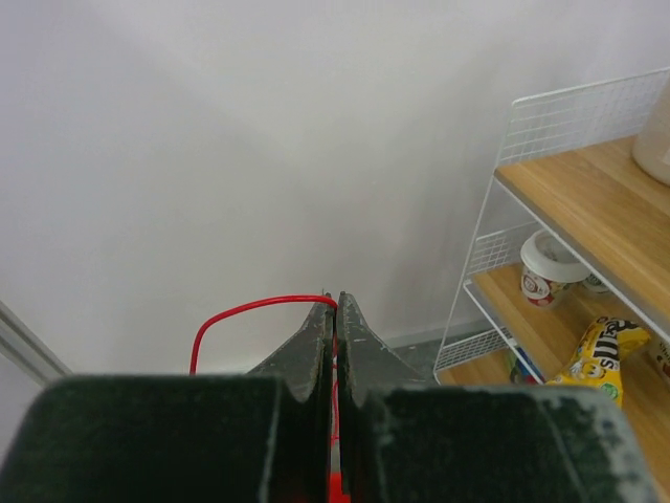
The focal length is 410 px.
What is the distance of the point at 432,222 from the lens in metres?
0.591

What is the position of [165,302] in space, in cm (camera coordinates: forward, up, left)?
(59.0, -7.2, 25.4)

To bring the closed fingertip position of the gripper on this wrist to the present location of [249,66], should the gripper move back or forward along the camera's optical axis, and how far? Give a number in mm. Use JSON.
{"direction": "forward", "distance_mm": 248}

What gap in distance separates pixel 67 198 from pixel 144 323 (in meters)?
0.230

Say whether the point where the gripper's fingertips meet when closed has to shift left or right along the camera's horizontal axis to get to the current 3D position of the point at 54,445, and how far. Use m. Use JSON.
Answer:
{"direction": "left", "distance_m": 0.019}

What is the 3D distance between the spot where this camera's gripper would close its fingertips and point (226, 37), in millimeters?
329

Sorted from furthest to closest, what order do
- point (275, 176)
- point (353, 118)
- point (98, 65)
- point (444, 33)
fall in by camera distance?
point (275, 176) > point (353, 118) > point (444, 33) > point (98, 65)

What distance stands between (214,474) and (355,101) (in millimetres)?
452

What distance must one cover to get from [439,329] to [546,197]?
17.38 inches

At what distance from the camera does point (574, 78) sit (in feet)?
1.568

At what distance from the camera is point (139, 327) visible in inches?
24.23

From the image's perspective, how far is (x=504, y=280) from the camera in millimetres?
514

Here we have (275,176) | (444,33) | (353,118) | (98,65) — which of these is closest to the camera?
(98,65)

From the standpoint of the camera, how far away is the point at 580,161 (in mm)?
407

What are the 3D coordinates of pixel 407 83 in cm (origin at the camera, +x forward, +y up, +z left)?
(44.2, 18.3, -7.1)

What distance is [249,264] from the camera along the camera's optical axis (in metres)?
0.573

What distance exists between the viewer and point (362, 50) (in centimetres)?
40.9

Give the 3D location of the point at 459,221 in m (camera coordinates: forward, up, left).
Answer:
(0.601, 0.045, -0.172)

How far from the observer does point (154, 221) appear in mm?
495

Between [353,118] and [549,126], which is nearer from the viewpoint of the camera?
[353,118]

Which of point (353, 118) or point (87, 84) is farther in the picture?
point (353, 118)

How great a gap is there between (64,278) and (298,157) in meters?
0.344

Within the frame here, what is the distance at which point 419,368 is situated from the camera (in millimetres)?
708

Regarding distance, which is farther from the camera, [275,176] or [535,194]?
[275,176]

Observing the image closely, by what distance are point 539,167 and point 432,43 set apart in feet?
0.544

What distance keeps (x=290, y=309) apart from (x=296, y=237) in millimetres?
150

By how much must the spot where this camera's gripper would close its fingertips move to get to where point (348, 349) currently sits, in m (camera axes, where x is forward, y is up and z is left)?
(-0.054, -0.003, -0.004)
